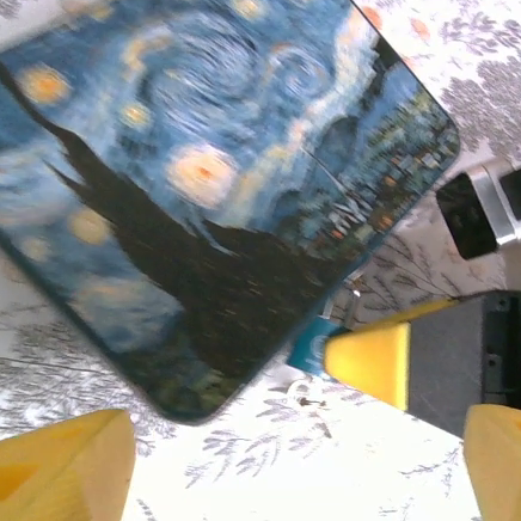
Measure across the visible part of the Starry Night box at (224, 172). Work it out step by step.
Actual size ≈ 12.3 cm
Endpoints: (78, 19), (335, 289)
Size in the image = √((335 - 78)² + (289 - 19)²) = 373 px
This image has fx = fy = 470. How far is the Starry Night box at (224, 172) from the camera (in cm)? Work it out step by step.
Distance from the camera = focal length × actual size / size in the image = 470 × 12.3 / 373 = 15.5 cm
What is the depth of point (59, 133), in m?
0.139
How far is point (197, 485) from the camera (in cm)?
19.9
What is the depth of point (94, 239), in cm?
13.4
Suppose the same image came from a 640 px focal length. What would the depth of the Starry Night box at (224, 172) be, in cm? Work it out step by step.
Distance from the camera = focal length × actual size / size in the image = 640 × 12.3 / 373 = 21.1 cm
